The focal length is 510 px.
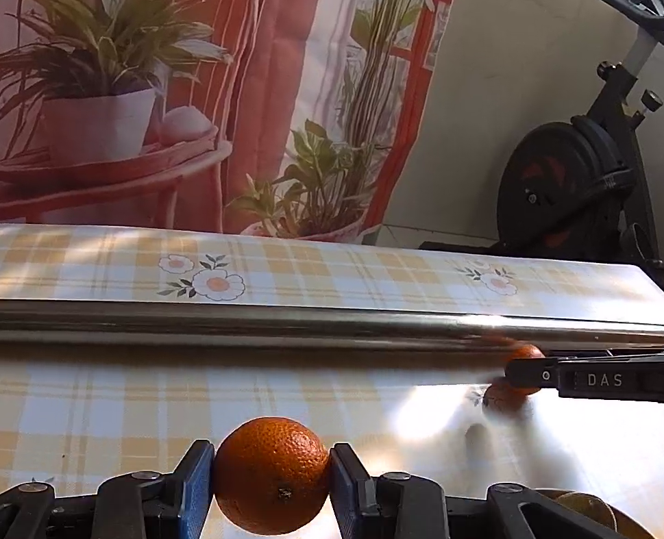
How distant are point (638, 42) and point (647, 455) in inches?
43.61

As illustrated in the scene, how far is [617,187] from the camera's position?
1089mm

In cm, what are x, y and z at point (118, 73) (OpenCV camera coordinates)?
(-22.7, -22.4, 50.6)

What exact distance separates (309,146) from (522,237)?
0.810m

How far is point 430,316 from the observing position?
0.350 metres

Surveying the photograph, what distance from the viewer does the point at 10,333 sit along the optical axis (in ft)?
0.844

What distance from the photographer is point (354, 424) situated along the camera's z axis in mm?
291

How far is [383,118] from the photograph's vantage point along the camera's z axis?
3.108 ft

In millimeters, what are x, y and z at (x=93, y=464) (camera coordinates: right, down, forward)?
(-117, 95, 221)

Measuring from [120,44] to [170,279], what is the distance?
30.5cm

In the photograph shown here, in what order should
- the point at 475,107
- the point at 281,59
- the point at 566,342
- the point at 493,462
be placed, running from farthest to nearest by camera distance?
the point at 475,107, the point at 281,59, the point at 566,342, the point at 493,462

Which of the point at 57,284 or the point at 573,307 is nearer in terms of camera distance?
the point at 57,284

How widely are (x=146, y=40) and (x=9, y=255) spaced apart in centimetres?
30.4

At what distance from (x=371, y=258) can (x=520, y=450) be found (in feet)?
0.726

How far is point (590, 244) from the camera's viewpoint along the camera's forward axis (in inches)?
46.08

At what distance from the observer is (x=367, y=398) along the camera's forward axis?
1.019 ft

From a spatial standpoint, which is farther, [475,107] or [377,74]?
[475,107]

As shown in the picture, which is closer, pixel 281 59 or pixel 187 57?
pixel 187 57

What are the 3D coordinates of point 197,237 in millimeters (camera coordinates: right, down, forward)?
(-116, -29, 432)

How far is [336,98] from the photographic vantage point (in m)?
0.833

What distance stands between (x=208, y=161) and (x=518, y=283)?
0.439 m

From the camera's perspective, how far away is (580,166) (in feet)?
3.954

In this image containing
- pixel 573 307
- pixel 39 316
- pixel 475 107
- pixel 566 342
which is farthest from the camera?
pixel 475 107
